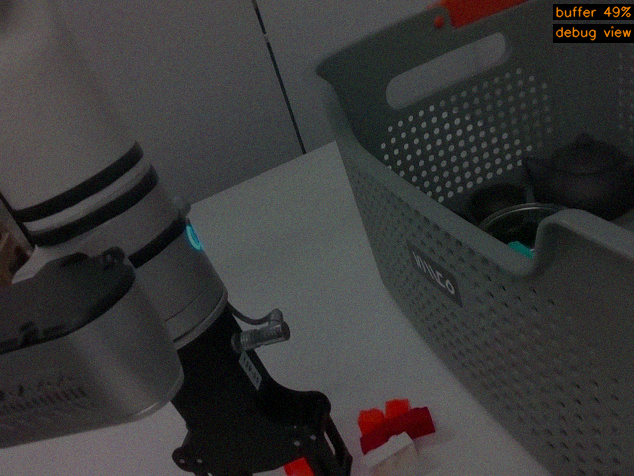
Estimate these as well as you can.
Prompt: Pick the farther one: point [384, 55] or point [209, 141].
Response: Point [209, 141]

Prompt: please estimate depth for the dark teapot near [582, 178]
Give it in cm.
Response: Roughly 48.4 cm

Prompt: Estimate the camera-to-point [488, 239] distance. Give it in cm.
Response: Roughly 26.4 cm

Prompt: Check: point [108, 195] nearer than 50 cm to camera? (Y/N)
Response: Y

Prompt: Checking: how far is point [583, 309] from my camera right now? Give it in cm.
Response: Roughly 22.7 cm

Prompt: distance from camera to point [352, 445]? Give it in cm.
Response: Roughly 39.2 cm

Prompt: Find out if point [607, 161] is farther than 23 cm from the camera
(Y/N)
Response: Y

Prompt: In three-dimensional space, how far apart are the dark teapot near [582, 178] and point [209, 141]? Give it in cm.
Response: Roughly 55.2 cm

